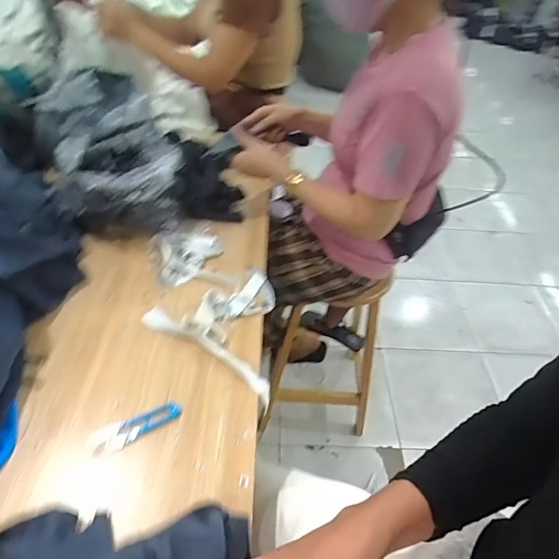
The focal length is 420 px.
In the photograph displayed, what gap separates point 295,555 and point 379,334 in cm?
153.1

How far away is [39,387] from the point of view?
591 mm

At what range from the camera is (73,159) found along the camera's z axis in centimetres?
79.1

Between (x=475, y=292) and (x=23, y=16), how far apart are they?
6.822 ft

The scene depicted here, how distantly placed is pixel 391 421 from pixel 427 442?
13.5cm

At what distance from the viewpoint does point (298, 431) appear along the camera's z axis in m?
1.44

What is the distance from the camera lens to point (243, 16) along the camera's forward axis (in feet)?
3.46

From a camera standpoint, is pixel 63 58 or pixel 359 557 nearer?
pixel 359 557

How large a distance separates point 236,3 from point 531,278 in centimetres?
234.4

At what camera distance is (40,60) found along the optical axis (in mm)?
1415

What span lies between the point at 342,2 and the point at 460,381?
1.41 metres

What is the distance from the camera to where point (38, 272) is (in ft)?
2.18

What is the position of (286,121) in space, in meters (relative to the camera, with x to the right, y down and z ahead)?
(0.014, -0.345, 0.909)

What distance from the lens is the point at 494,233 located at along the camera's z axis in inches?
93.85

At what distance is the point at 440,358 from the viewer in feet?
5.58

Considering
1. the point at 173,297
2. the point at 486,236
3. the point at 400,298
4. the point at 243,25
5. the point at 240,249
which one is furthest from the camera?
the point at 486,236

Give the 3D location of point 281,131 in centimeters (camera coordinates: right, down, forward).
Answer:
(0.4, -31.7, 89.2)

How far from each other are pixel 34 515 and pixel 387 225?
67.3 centimetres

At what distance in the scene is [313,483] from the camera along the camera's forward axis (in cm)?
63.7

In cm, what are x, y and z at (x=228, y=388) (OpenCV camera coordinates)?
(-7.7, 16.6, 63.0)

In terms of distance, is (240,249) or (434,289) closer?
(240,249)

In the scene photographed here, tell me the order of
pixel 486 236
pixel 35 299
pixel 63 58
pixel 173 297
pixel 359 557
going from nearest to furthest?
pixel 359 557
pixel 35 299
pixel 173 297
pixel 63 58
pixel 486 236

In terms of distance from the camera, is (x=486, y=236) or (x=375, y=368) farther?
(x=486, y=236)
